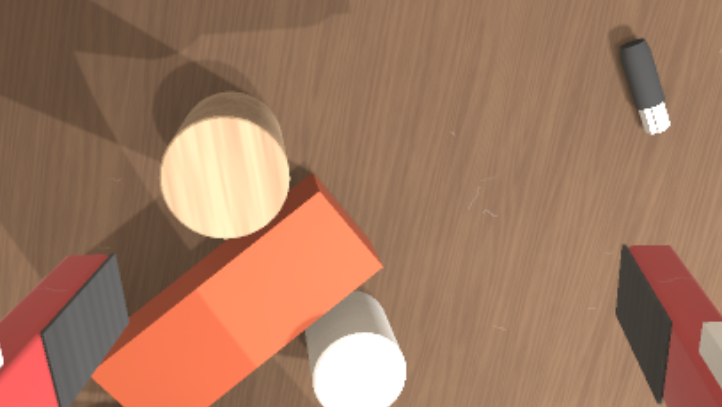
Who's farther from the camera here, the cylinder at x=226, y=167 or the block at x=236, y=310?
block
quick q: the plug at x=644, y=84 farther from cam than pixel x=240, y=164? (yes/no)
yes
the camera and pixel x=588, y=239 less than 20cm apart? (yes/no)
no
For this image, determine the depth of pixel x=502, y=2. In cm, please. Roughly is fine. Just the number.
35
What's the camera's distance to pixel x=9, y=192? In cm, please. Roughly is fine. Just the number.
34
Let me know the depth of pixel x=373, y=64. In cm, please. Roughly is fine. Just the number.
35
